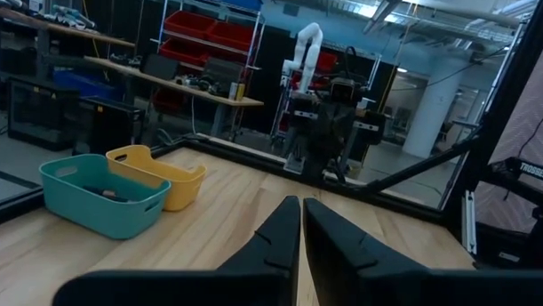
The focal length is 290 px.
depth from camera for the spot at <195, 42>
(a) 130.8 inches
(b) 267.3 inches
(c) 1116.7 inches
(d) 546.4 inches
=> a
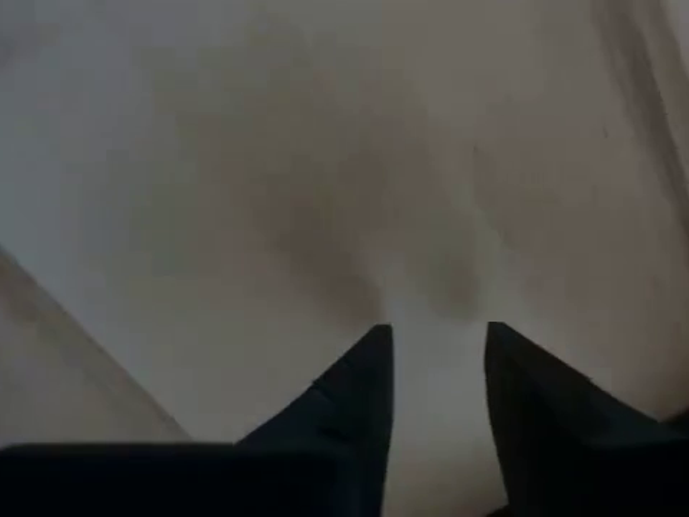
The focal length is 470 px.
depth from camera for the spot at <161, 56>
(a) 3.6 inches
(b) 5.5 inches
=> a
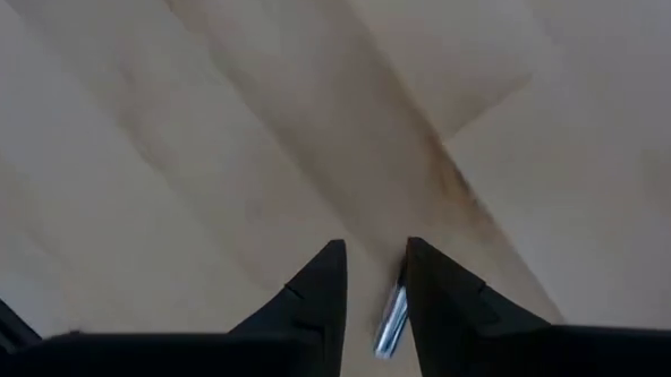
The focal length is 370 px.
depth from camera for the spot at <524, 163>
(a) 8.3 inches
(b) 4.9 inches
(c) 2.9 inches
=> b
